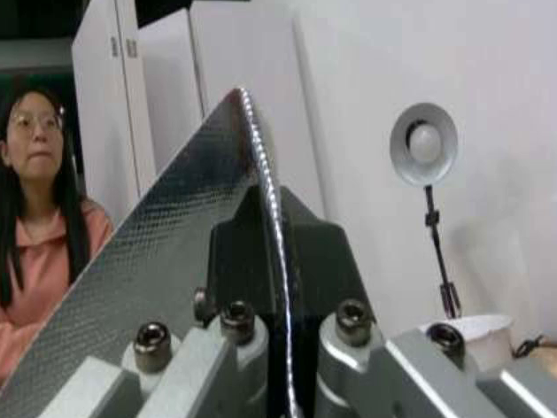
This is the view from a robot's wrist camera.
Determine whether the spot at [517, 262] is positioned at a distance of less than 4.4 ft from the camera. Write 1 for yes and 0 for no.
1

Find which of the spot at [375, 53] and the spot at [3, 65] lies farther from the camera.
spot at [3, 65]

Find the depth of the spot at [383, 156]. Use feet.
4.6

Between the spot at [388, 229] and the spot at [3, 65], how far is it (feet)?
12.9

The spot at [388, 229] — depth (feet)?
4.6

